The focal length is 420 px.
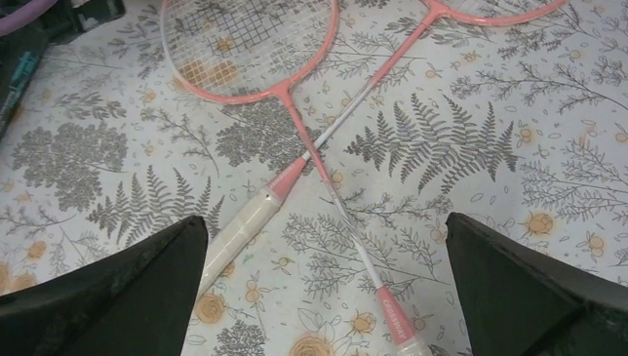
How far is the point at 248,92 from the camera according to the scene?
0.458m

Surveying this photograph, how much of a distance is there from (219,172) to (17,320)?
0.380 m

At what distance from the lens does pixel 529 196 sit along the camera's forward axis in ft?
1.187

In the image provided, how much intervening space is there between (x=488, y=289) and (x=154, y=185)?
403 mm

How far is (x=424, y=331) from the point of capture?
35.1cm

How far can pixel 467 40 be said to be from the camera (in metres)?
0.417

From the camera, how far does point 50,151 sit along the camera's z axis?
497 mm

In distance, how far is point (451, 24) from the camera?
42.6cm

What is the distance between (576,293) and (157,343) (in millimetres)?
98

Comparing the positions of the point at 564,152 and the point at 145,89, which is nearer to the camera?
the point at 564,152

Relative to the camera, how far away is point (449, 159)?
387mm

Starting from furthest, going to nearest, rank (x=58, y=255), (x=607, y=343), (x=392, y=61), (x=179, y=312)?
(x=58, y=255) → (x=392, y=61) → (x=179, y=312) → (x=607, y=343)

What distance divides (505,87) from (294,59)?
21.7cm

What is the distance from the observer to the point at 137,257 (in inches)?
4.11

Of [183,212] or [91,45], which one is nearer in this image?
[183,212]

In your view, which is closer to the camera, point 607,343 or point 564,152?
point 607,343

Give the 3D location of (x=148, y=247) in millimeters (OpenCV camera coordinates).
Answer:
(-43, 18, 112)

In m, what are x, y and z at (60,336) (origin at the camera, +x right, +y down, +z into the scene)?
(-0.042, 0.026, 0.071)

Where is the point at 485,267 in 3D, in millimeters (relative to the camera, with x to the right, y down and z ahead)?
(47, 24, 113)

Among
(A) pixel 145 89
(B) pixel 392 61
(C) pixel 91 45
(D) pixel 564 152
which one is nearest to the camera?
(D) pixel 564 152

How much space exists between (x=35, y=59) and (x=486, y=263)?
60.5 centimetres

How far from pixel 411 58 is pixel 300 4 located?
14.1 cm

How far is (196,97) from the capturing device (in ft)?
1.549
